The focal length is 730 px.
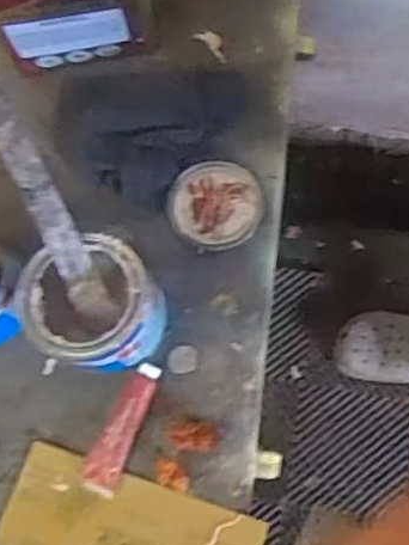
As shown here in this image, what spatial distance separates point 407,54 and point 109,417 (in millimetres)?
740

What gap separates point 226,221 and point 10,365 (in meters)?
0.25

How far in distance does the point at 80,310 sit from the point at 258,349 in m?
0.18

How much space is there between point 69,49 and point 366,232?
2.561 feet

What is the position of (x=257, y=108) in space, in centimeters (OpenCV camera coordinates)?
(5.9, -18.5, 80.2)

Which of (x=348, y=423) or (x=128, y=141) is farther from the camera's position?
(x=348, y=423)

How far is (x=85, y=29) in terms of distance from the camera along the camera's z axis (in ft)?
2.43

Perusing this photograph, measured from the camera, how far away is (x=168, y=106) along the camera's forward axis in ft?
2.60

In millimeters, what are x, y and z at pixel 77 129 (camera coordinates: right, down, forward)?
(-129, -148, 758)

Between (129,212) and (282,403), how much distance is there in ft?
2.16

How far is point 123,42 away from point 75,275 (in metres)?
0.27

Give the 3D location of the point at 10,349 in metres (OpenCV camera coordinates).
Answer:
(-0.185, 0.071, 0.752)

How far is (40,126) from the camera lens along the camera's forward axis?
0.81 m

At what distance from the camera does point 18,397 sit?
74.7 cm

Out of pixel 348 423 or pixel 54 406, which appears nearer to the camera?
pixel 54 406

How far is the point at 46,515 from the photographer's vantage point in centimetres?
70.8

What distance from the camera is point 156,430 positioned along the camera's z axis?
0.71 meters

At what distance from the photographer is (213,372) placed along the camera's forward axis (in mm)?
729

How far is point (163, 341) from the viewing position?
725mm

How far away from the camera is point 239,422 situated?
28.33 inches

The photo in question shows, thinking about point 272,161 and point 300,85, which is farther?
point 300,85
